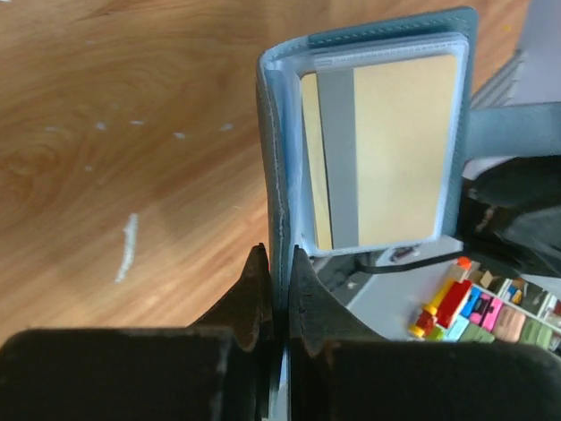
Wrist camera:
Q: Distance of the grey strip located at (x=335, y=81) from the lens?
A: ~12.4 cm.
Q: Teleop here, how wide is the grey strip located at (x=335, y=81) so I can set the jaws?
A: ~1.1 cm.
